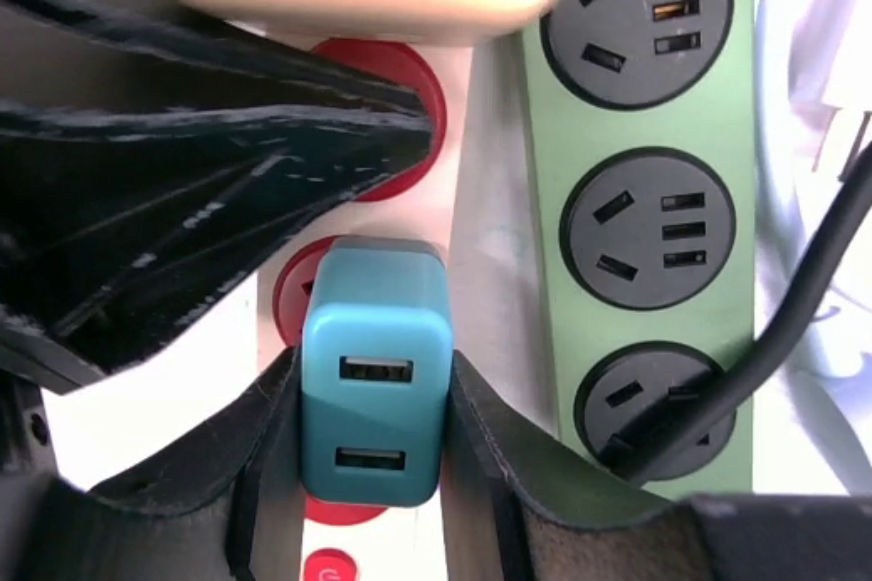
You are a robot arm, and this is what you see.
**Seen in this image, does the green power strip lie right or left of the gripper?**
Right

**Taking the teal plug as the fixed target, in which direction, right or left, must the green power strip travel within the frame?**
Left

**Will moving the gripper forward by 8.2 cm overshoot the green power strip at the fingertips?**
Yes

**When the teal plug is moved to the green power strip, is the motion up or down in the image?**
Up

